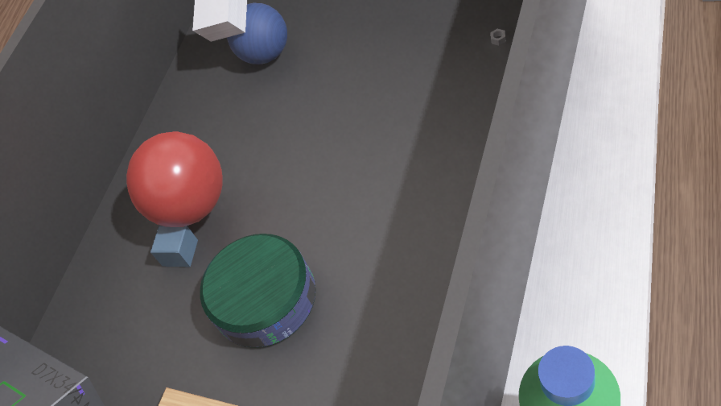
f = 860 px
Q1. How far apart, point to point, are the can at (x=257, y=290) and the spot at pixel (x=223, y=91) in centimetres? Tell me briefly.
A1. Around 25.1 centimeters, point to point.

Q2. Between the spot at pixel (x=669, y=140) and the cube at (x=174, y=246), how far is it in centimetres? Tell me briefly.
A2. About 113.8 centimeters.

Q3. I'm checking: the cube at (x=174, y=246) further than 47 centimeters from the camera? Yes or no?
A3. yes

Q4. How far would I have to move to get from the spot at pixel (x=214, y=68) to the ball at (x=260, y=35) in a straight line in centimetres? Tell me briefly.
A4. Straight line: 7.9 centimeters.

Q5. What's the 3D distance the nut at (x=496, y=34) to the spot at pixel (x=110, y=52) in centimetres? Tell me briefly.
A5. 34.6 centimeters or so.

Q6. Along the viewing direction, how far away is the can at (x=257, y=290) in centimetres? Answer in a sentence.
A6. I'd say 64.8 centimeters.

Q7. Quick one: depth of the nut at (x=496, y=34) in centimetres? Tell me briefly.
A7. Maybe 77.6 centimeters.

